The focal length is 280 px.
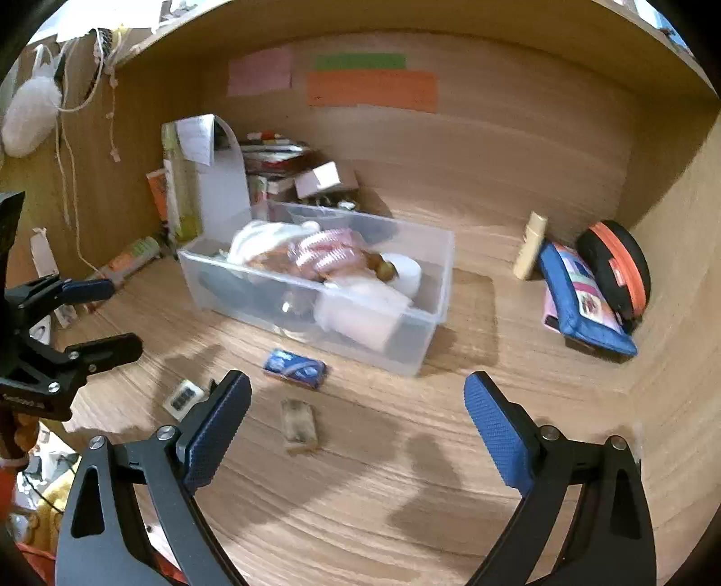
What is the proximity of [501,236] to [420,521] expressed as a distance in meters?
0.397

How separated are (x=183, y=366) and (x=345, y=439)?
16.7 centimetres

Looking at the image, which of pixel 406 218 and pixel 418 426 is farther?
pixel 406 218

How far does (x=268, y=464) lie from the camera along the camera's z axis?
16.3 centimetres

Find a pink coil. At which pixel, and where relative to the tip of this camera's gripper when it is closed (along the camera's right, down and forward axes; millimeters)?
[325, 250], offset (-26, -76, 90)

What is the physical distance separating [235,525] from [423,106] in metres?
0.497

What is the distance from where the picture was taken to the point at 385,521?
134 millimetres

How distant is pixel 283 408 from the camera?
19.1 centimetres

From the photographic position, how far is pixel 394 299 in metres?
0.225

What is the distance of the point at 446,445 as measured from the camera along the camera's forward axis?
17.9 centimetres

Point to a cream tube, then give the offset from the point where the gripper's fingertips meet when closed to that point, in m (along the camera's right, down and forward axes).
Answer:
[531, 246], offset (0.242, -0.111, 0.198)

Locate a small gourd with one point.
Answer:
(385, 267)

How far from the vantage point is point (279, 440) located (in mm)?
179

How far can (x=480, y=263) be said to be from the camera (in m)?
0.397

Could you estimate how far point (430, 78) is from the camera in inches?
11.42

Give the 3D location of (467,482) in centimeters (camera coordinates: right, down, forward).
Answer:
(7.8, 12.8, 15.3)

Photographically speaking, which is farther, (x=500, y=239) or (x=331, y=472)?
(x=500, y=239)

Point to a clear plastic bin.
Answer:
(433, 289)

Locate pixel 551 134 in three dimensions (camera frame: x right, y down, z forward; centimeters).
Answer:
(27.5, -23.3, 26.7)

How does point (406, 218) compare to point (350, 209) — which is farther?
point (406, 218)

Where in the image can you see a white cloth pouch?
(266,239)

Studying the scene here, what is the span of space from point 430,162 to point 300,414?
0.371 metres

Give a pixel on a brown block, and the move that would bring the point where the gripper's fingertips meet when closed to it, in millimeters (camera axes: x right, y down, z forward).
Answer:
[298, 424], offset (-42, 52, 52)
